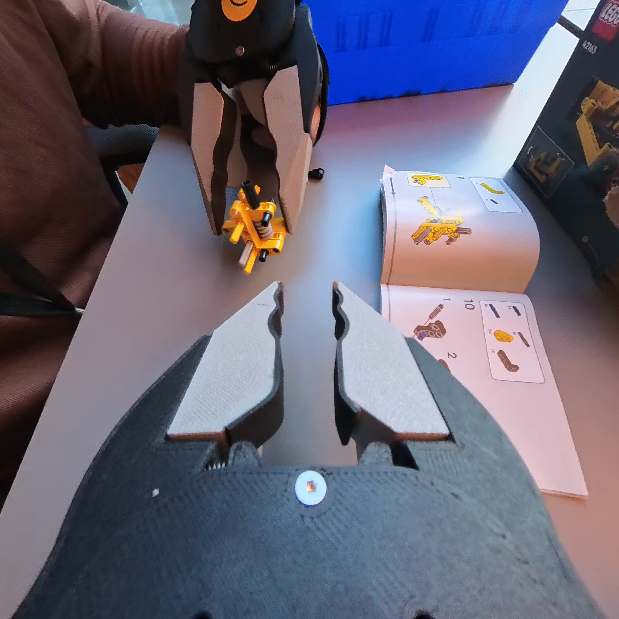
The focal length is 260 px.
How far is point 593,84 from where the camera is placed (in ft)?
0.567

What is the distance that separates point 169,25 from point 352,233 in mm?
291

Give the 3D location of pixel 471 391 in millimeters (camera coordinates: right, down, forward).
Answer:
(98, 50, 157)

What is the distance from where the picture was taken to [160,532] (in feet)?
0.144

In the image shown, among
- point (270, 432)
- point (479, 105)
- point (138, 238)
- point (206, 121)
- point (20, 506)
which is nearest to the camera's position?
point (270, 432)

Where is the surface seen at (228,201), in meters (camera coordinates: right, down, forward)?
(-0.079, -0.106, 0.253)

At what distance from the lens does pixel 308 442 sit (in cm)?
15.0

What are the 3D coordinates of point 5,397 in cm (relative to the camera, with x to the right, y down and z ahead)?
(-21.0, 6.1, 18.0)

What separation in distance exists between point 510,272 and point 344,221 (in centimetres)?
13.1

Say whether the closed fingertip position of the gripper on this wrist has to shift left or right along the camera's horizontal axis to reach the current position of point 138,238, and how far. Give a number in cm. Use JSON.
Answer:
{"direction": "left", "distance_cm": 15.5}

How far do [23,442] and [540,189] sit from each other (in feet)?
1.532

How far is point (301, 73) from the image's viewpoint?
16.5 centimetres

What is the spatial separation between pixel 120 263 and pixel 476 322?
0.929ft

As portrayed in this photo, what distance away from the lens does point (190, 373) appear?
0.079 meters

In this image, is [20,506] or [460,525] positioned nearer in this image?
[460,525]

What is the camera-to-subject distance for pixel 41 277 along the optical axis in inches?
8.04

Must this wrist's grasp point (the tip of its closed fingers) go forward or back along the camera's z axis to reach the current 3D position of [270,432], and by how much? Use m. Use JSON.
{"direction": "back", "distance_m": 0.078}

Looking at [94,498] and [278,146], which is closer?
[94,498]

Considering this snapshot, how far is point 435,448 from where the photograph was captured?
0.061m

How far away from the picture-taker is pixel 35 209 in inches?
8.12

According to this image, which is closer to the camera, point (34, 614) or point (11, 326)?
point (34, 614)

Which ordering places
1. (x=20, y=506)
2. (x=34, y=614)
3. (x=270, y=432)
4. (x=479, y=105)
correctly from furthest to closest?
(x=479, y=105) → (x=20, y=506) → (x=270, y=432) → (x=34, y=614)

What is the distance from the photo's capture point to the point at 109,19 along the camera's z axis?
0.264m

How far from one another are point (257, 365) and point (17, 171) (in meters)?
0.259

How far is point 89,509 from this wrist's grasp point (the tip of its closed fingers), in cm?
12.3

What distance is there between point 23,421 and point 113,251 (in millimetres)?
142

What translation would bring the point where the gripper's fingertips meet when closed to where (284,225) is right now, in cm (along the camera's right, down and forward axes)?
(-1.8, -4.8, 3.7)
